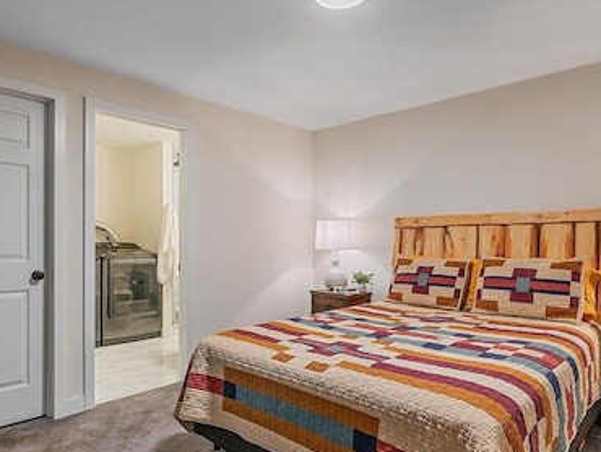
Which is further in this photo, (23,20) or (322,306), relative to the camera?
(322,306)

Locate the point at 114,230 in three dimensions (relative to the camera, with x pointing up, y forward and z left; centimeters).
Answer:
(-7, 563, 246)

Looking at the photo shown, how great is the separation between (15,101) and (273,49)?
1670 mm

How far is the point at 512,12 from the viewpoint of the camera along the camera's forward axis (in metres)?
2.26

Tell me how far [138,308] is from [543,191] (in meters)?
4.33

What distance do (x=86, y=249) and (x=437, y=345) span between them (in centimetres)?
236

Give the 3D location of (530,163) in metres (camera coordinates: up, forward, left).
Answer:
(0.47, 3.21, -1.75)

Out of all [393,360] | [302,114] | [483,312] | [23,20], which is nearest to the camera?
[393,360]

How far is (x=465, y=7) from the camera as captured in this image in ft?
7.27

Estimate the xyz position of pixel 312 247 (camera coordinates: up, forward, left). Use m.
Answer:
(-0.26, 4.70, -0.14)

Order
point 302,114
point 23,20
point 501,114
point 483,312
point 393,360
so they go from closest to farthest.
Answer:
point 393,360, point 23,20, point 483,312, point 501,114, point 302,114

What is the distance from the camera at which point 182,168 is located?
3.53 m

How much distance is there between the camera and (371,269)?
13.7 feet

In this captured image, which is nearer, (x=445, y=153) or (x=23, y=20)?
(x=23, y=20)

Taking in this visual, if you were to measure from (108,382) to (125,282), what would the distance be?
1605 millimetres

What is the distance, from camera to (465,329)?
7.62ft

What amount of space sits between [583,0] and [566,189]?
134 centimetres

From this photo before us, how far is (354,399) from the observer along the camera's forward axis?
1.45 m

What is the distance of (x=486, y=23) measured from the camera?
7.82 ft

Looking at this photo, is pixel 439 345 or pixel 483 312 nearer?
pixel 439 345

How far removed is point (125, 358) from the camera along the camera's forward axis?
13.7 ft

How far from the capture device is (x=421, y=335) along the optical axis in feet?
7.08

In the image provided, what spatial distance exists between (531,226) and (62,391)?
3484mm
